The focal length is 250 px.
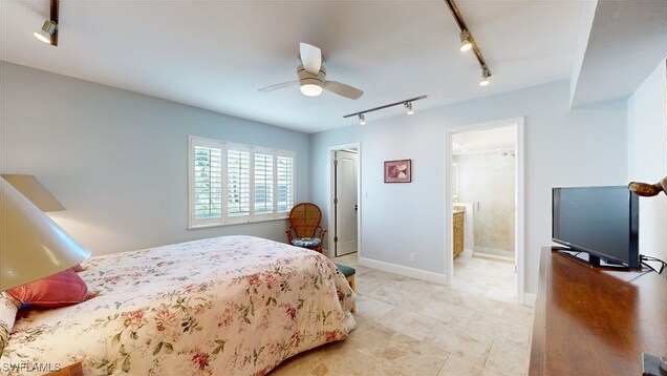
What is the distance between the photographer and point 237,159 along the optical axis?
3.92 m

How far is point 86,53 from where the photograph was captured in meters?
2.10

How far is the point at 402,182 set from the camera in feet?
12.6

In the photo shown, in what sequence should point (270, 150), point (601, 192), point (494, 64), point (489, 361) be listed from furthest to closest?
point (270, 150), point (494, 64), point (489, 361), point (601, 192)

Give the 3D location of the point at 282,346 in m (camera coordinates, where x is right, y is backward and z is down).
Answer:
(-0.37, -1.83, 1.15)

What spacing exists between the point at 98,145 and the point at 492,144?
5.85 meters

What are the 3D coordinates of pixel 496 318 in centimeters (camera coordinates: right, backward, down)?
(164, -253, 132)

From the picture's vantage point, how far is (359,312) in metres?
2.68

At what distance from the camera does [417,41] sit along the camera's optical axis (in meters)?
1.92

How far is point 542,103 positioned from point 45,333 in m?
4.18

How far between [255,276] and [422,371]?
138 cm

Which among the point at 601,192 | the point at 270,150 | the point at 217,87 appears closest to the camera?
the point at 601,192

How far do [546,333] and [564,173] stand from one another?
2516 mm

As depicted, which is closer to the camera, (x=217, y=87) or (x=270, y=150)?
(x=217, y=87)

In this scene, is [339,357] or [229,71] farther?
[229,71]

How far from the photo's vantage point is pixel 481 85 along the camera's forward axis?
2628 mm

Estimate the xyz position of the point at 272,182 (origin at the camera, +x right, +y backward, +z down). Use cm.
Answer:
(-107, -439, -10)

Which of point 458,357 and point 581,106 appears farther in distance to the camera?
point 581,106

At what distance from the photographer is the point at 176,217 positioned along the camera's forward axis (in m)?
3.27

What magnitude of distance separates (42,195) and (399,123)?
4027 millimetres

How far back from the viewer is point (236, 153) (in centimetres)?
391

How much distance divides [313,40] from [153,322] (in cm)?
204

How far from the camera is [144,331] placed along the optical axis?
1.24m
